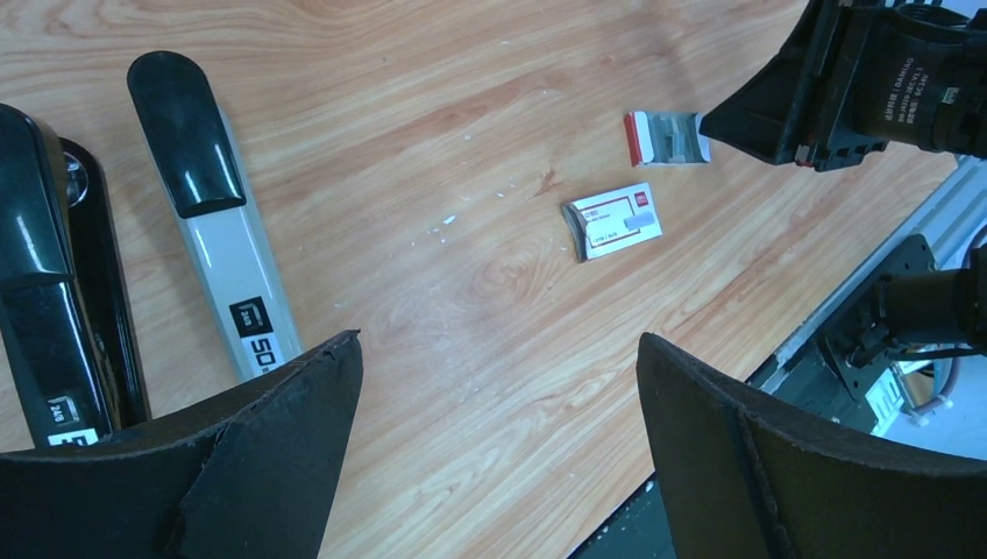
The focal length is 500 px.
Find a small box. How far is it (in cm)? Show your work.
Pixel: (611, 218)
Edges: (604, 193), (620, 248)
Apparent size = sqrt((620 - 604)^2 + (248 - 193)^2) = 57 px
Physical size: about 3.8 cm
Depth = focal length * physical size / apparent size = 500 * 3.8 / 57 = 33.3 cm
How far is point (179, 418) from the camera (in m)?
0.084
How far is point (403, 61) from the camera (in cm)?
29.6
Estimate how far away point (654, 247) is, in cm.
36.0
